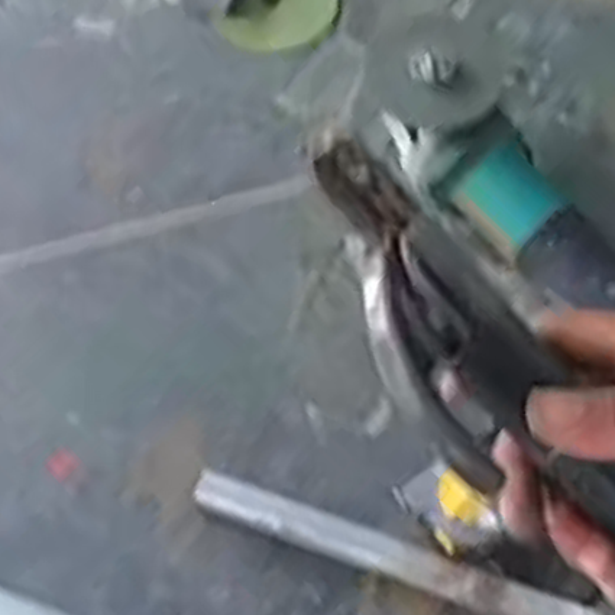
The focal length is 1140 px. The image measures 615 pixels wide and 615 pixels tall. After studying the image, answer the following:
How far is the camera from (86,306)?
2.620ft

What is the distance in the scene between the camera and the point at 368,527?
70.5 centimetres

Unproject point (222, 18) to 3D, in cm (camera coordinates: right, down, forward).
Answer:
(-6.7, -22.8, 89.7)

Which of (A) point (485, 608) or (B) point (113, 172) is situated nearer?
(A) point (485, 608)

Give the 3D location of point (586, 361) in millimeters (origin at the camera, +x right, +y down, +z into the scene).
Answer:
(100, 19, 407)

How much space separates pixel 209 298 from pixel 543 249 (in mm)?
232

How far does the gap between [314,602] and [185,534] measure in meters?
0.092

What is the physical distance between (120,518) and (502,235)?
31.4 centimetres

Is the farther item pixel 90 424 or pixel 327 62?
pixel 327 62

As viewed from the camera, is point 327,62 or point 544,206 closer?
point 544,206

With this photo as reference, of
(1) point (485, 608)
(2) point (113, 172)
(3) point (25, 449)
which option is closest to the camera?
(1) point (485, 608)

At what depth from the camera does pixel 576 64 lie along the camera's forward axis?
0.875m

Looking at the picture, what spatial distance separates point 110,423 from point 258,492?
117 mm

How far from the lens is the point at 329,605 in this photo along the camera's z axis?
704 mm

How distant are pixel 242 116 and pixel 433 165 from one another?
15.9cm

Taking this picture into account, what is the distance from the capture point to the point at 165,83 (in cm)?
87.1

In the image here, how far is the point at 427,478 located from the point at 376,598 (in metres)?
0.080

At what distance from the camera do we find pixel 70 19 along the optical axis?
912 millimetres

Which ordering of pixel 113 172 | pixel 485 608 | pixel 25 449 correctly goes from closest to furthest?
pixel 485 608 → pixel 25 449 → pixel 113 172

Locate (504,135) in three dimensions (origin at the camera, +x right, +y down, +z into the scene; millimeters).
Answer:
(133, -116, 768)

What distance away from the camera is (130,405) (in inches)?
30.23

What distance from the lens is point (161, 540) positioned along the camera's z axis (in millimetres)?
726

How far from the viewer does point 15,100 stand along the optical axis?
2.894 ft
